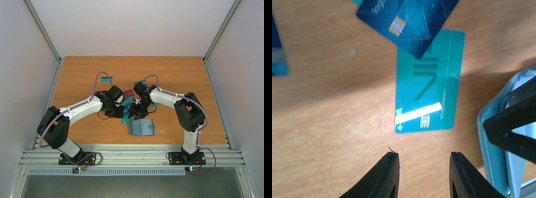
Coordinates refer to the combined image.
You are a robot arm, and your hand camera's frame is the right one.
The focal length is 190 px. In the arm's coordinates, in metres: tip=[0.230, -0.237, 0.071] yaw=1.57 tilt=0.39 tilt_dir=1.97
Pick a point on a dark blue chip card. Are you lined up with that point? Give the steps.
Dark blue chip card: pixel (410, 16)
Spot straight below the gripper: (398, 116)
Error right in the picture ~ 0.012 m
Error up in the picture ~ 0.075 m
Picture right, in the arm's axes = (cos(yaw), sin(yaw)) = (cos(1.57), sin(1.57)) = (0.001, 1.000)
Picture up, in the arm's axes = (-sin(yaw), cos(yaw)) = (-1.000, 0.001)
Move = error right * picture right + error up * picture up = 0.012 * (0.001, 1.000) + 0.075 * (-1.000, 0.001) = (-0.075, 0.012) m
Target = tip + move = (0.230, -0.237) + (-0.075, 0.012) = (0.155, -0.225) m
Distance to move = sqrt((-0.075)**2 + 0.012**2) = 0.076 m
Lined up (within 0.02 m)? 0.076 >= 0.02, so no
